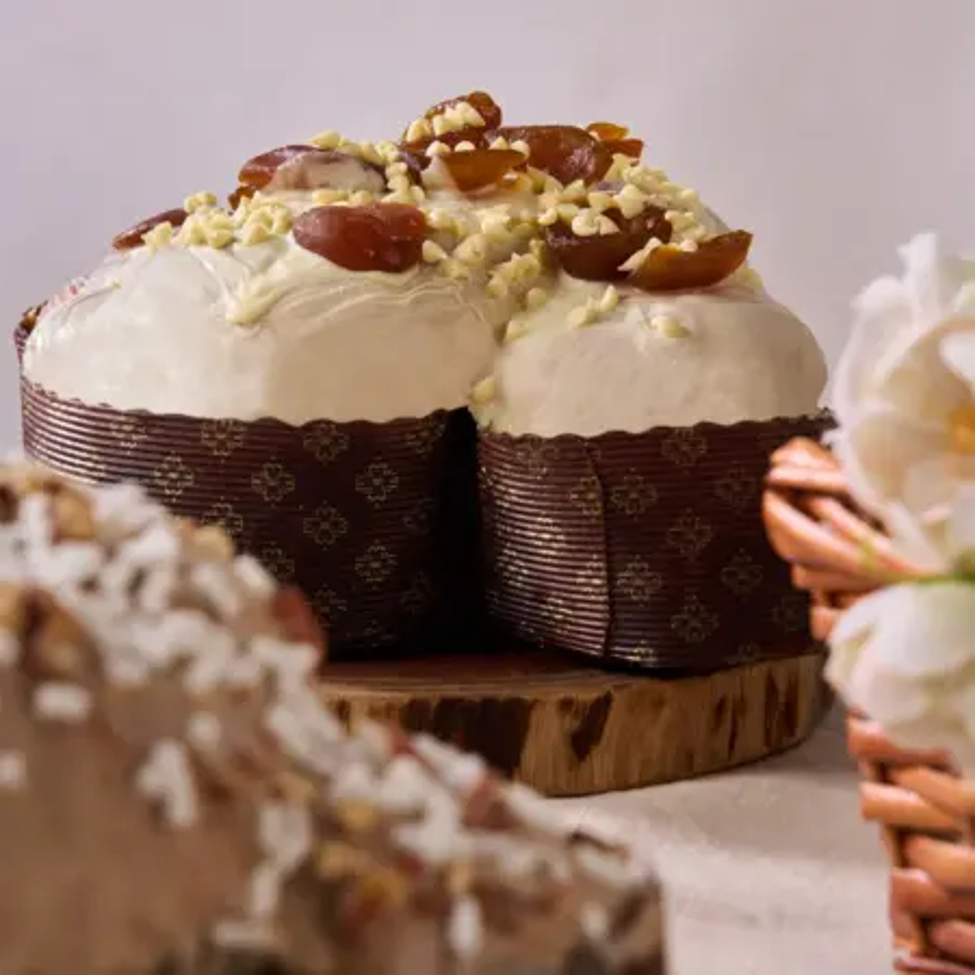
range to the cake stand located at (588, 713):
84 cm
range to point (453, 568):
91 cm
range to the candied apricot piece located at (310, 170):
93 cm
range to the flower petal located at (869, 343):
62 cm
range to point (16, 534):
54 cm
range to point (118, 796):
51 cm
